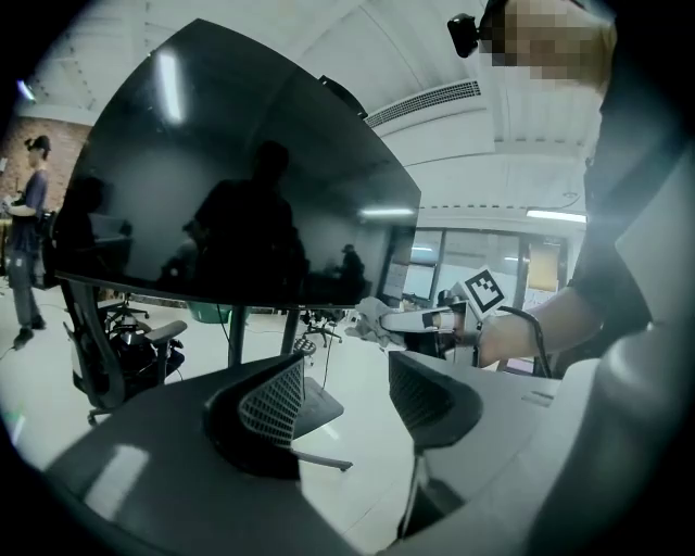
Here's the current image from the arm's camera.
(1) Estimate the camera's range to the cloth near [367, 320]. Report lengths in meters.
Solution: Approximately 0.23 m.
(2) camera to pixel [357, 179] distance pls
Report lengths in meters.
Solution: I'd estimate 0.52 m.
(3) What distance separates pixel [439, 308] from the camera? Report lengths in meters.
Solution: 0.21 m or so.
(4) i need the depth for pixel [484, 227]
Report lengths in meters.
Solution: It's roughly 2.70 m from the lens.
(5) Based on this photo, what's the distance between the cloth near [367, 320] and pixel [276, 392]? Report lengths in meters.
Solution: Around 0.18 m, point to point.
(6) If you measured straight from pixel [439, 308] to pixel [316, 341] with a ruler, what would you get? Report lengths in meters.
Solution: It's about 2.59 m.
